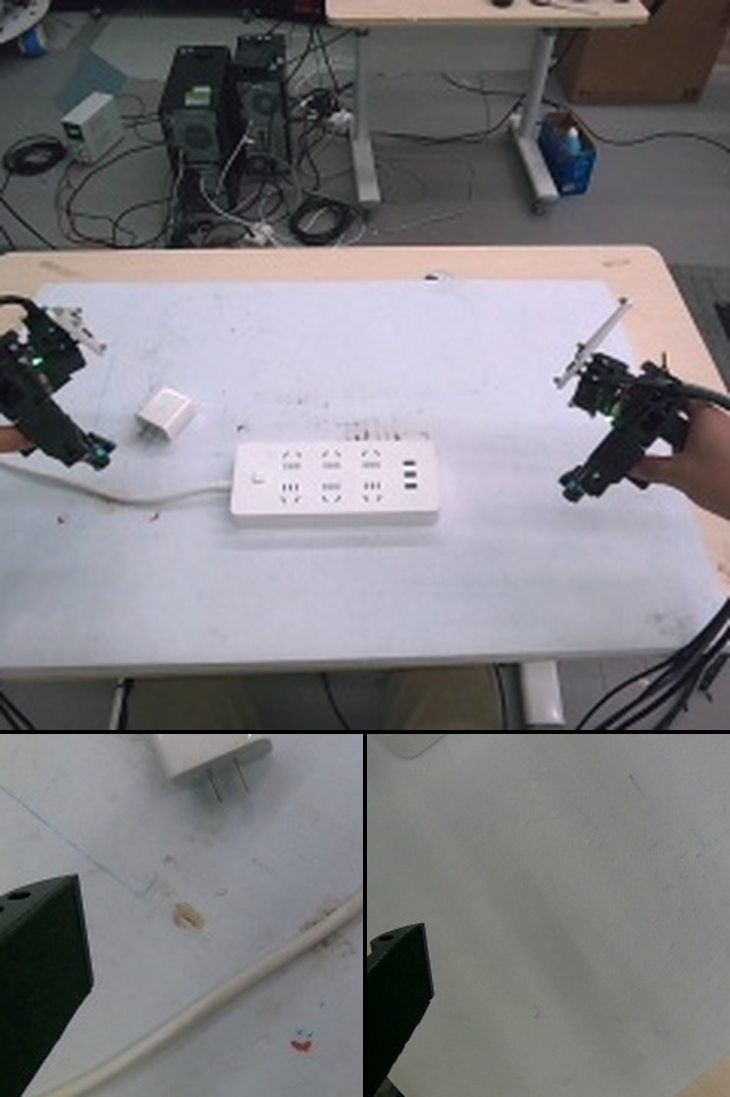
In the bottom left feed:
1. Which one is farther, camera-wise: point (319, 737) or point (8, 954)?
point (319, 737)
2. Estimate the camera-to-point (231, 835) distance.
22.6 centimetres
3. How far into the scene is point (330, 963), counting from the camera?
21.7 centimetres
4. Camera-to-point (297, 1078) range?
22.5 centimetres
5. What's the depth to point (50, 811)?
25.0 centimetres
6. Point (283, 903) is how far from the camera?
22.2 centimetres
